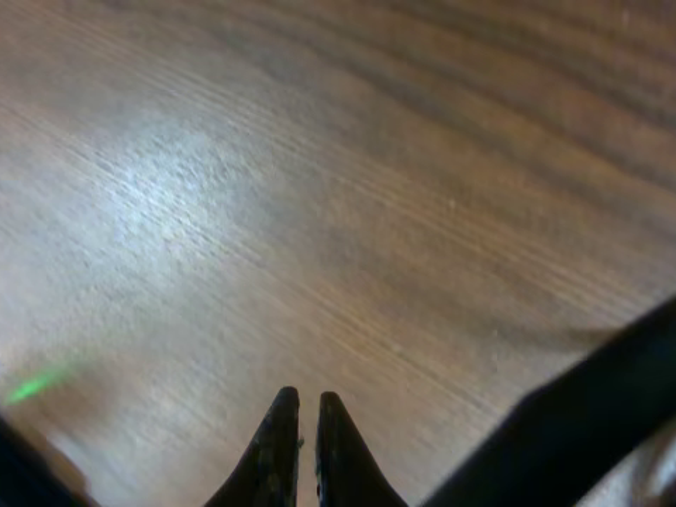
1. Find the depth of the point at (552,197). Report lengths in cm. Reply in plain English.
It's 11.7 cm away.
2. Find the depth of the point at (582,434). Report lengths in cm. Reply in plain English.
It's 13.1 cm away.
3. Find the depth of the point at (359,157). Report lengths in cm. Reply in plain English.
It's 13.6 cm away.
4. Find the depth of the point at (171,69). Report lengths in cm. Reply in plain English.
It's 15.7 cm away.
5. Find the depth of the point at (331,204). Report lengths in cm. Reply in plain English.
It's 14.5 cm away.
